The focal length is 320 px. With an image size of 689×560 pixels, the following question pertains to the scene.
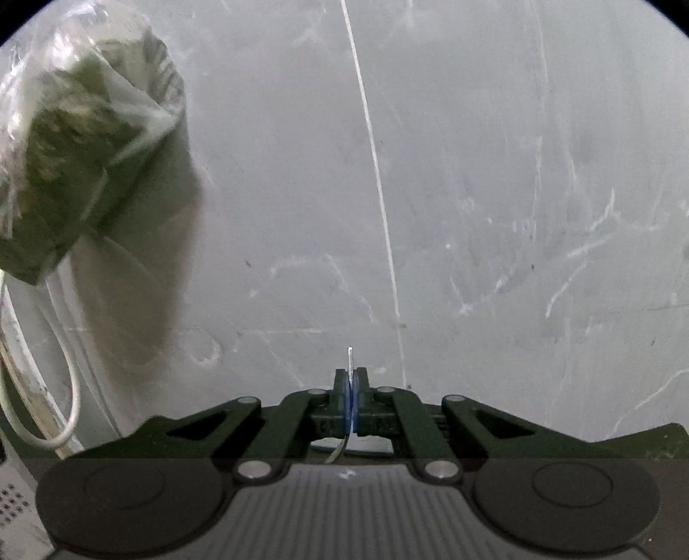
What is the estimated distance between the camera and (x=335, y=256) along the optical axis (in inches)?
8.83

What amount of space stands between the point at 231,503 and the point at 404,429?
0.044m

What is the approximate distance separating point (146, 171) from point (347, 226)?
0.204 m

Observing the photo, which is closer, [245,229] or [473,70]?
[473,70]

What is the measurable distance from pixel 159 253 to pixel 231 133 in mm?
139

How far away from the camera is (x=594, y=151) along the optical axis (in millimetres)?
146

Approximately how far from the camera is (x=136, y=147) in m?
0.181

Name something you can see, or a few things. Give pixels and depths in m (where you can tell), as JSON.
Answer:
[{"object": "bag", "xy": [77, 142]}, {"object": "fork", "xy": [350, 357], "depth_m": 0.251}]

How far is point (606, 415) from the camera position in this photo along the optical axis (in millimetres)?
206

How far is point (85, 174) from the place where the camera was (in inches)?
6.55

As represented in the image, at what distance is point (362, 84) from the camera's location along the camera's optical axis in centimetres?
17.4

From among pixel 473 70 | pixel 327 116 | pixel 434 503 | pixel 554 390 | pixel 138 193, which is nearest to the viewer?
pixel 434 503

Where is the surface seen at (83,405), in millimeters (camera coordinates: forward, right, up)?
(446, -524, -214)

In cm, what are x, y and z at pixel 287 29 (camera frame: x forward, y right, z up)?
(16.7, -4.4, 19.2)

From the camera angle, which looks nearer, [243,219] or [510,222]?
[510,222]

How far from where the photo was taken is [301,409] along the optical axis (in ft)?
0.275

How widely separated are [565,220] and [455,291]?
92 mm

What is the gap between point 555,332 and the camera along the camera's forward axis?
0.198 metres
